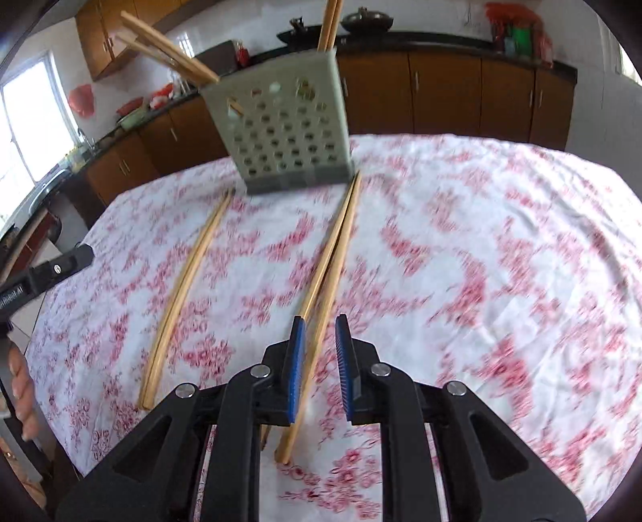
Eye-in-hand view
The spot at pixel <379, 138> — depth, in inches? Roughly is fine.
13 in
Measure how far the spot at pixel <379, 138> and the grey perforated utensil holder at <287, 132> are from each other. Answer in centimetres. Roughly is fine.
16 cm
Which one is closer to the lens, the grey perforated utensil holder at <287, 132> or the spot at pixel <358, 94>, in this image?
The grey perforated utensil holder at <287, 132>
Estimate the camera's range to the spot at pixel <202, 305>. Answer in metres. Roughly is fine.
0.19 m
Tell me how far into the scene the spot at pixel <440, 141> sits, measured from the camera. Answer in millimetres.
294 mm
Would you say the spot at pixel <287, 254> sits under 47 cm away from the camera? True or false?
True
